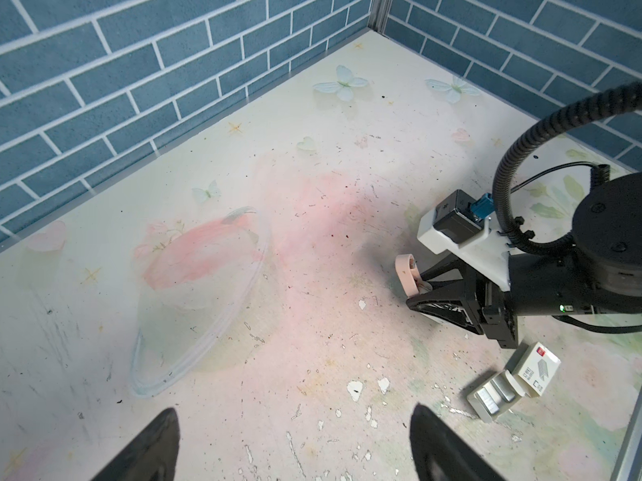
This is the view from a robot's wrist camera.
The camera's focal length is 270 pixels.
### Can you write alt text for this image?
A black robot arm reaches over a worn, pastel-patterned work surface in a corner with blue brick-patterned walls.

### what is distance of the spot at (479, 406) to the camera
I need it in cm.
30.5cm

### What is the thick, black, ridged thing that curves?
It is a flexible corrugated tube, of the kind used to cover cables.

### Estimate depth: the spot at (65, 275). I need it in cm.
32.8cm

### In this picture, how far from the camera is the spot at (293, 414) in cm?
28.9cm

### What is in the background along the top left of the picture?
A blue brick-patterned wall

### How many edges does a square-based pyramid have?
Eight edges

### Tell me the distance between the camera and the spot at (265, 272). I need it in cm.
36.8cm

